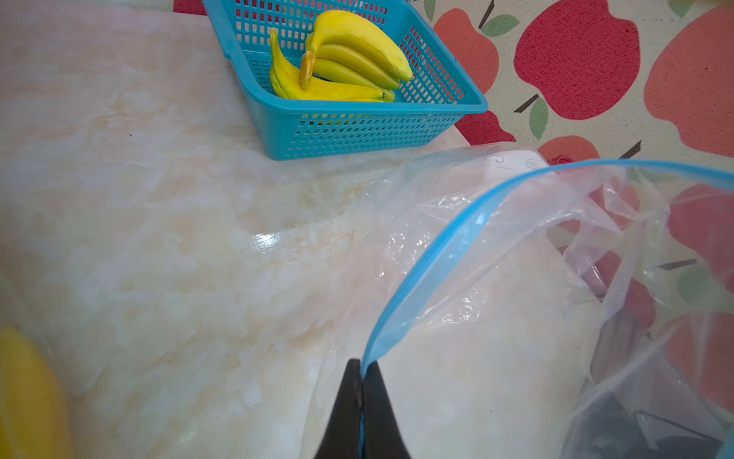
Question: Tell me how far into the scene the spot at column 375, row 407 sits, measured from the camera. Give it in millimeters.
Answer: About 70 mm.

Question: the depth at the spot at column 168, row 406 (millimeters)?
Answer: About 179 mm.

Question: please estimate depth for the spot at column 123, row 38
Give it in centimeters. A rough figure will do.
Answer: About 31 cm.

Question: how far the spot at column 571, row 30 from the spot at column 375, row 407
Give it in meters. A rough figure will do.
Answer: About 0.59 m.

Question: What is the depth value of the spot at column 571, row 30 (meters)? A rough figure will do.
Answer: About 0.41 m.

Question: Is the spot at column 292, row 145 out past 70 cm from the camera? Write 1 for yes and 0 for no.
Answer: 0

